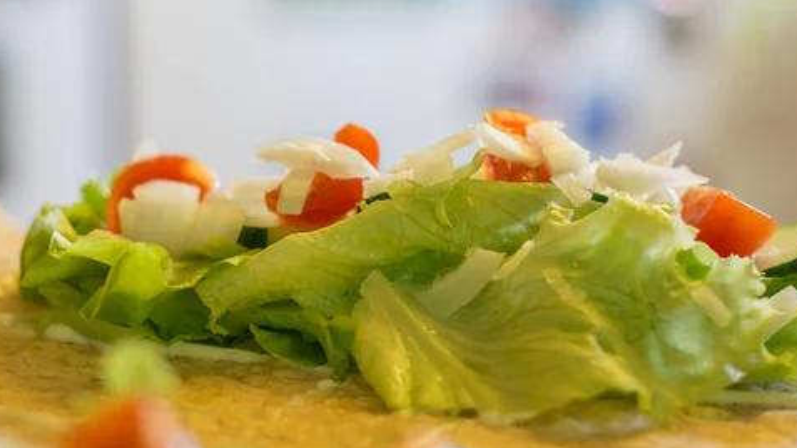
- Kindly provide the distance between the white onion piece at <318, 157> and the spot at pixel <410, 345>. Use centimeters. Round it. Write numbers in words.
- six centimetres
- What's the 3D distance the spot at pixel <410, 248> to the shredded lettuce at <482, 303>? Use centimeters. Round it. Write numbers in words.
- two centimetres
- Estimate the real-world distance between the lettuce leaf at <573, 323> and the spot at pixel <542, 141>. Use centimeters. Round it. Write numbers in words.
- six centimetres
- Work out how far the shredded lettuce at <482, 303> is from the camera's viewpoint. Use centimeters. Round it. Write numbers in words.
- forty centimetres
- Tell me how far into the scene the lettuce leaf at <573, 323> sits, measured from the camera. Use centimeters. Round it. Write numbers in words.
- thirty-eight centimetres
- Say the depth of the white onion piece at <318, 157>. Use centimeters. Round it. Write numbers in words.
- forty-three centimetres
